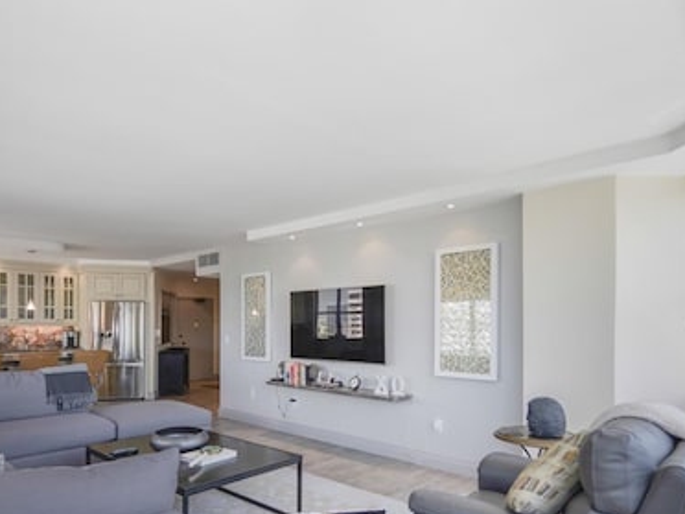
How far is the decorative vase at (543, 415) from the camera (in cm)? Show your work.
Endpoints: (546, 396), (546, 439)
Physical size: about 27.4 cm
Size in pixels = 439 - 396 = 43 px
Focal length: about 490 px
Distance = focal length * physical size / size in pixels = 490 * 27.4 / 43 = 312.2 cm
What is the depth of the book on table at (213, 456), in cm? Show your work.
Endpoints: (182, 462), (236, 450)
Physical size: about 36.0 cm
Size in pixels = sqrt((236 - 182)^2 + (462 - 450)^2) = 55 px
Distance = focal length * physical size / size in pixels = 490 * 36.0 / 55 = 320.7 cm
